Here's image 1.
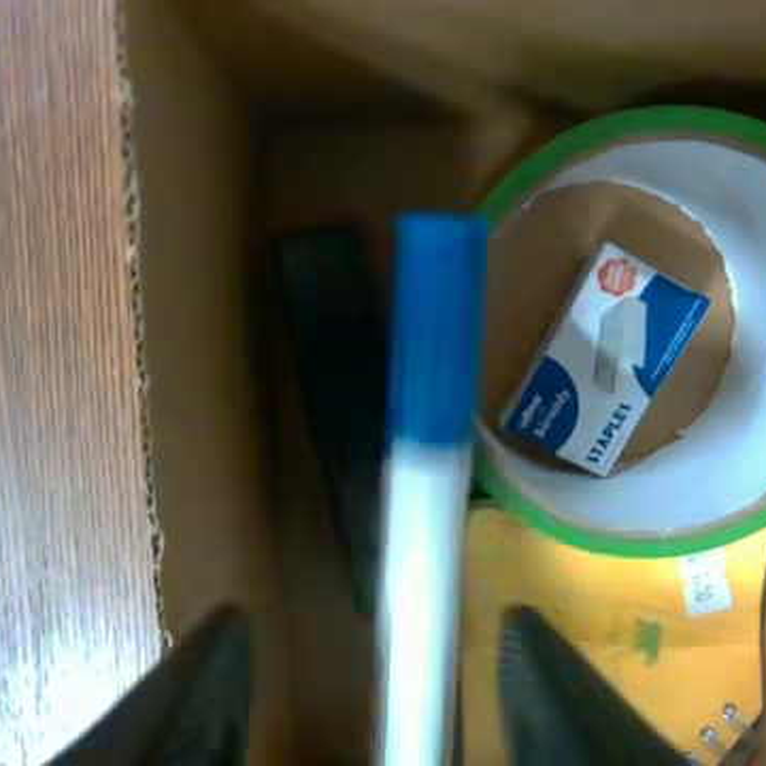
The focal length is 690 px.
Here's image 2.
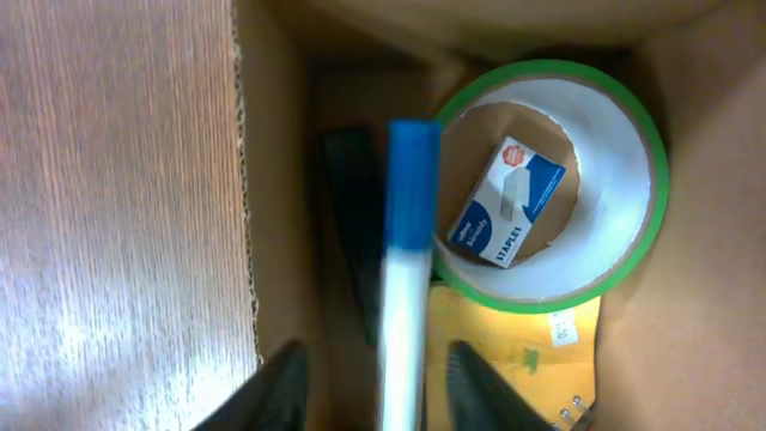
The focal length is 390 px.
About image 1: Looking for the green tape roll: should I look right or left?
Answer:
right
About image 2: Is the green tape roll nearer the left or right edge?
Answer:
right
